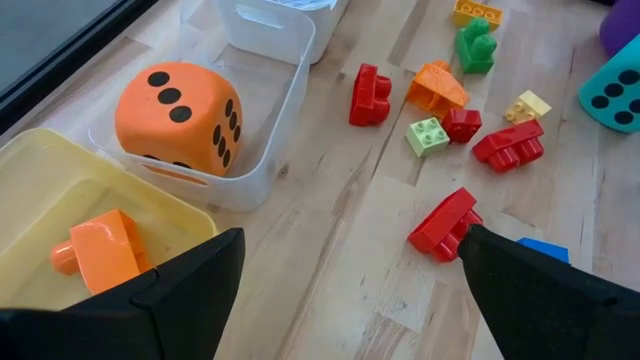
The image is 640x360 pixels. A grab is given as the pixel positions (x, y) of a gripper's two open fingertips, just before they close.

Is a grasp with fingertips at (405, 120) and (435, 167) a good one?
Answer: Yes

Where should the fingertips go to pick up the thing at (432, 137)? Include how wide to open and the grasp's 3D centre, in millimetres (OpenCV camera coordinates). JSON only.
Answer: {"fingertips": [[415, 120], [433, 164]], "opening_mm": 57, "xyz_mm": [110, -45, 350]}

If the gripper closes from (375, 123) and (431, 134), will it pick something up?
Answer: No

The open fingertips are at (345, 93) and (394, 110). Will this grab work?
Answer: Yes

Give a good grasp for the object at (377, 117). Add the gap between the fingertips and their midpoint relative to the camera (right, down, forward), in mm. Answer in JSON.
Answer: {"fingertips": [[343, 97], [396, 106]], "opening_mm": 61, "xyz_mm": [53, -92, 367]}

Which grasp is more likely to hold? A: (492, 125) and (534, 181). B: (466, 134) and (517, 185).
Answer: A

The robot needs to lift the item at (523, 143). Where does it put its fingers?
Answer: [[487, 128], [528, 182]]

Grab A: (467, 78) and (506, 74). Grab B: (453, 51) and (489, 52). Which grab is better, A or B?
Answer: B

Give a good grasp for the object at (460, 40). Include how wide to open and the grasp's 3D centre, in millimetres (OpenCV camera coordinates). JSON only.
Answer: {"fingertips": [[444, 53], [498, 52]], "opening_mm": 75, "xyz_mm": [191, -167, 413]}

